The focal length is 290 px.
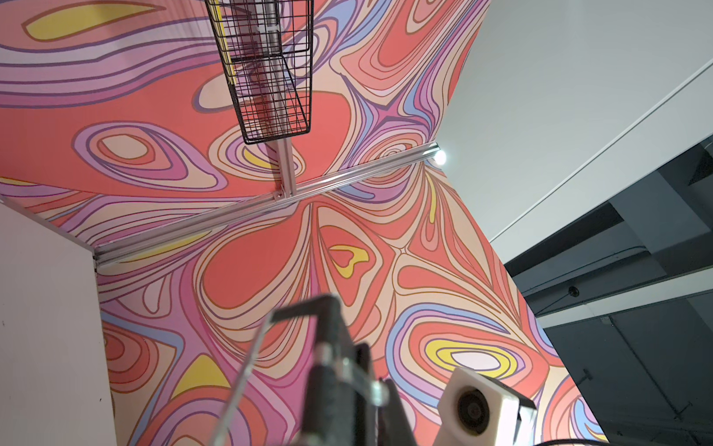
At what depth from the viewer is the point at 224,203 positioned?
0.761 meters

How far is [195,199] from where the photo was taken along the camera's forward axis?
0.709 meters

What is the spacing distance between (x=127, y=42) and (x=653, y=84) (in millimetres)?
1837

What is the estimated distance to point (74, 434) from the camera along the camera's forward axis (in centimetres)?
43.8

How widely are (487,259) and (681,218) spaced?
153.9 cm

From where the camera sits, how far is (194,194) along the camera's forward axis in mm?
695

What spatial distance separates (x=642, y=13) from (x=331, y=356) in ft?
6.017

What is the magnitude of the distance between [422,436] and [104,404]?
60.5 cm

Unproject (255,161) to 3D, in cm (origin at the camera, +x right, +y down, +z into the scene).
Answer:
(-23.2, -13.3, 69.5)

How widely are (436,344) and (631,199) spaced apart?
5.807 feet

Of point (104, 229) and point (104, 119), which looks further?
point (104, 229)

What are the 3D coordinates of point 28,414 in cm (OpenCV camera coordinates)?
(-41.9, 23.0, 38.7)

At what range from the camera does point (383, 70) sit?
64.9cm

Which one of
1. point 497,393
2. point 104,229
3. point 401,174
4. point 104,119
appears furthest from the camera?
point 401,174

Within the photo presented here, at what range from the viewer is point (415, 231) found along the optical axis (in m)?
0.839

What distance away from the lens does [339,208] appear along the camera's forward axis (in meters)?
0.845

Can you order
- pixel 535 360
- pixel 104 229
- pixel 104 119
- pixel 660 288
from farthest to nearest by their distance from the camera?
pixel 660 288 > pixel 535 360 > pixel 104 229 > pixel 104 119

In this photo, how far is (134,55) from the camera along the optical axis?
0.426 meters

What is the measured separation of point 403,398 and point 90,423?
559 millimetres

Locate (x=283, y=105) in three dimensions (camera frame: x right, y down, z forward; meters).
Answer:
(-0.131, -0.199, 0.545)

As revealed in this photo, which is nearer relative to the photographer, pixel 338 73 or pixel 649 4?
pixel 338 73

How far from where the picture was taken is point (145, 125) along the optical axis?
51.6cm

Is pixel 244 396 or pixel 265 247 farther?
pixel 265 247
